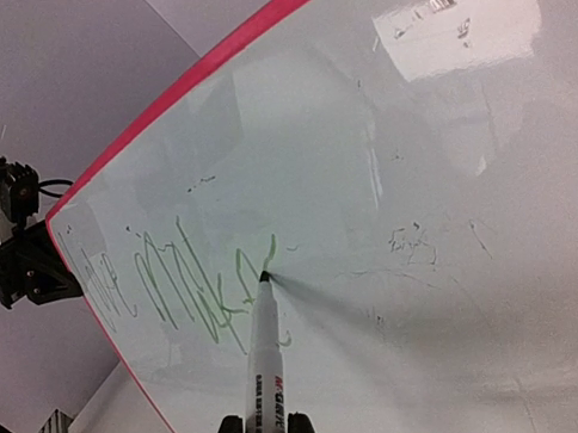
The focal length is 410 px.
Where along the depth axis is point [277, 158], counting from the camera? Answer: 12.2 centimetres.
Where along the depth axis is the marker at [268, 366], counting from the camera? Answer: 10.7 centimetres.
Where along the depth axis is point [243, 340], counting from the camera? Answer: 18.4 centimetres.
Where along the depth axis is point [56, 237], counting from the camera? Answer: 32.0 centimetres.
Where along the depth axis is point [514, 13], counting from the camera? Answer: 6.5 centimetres.
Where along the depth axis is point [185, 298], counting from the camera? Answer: 20.3 centimetres.
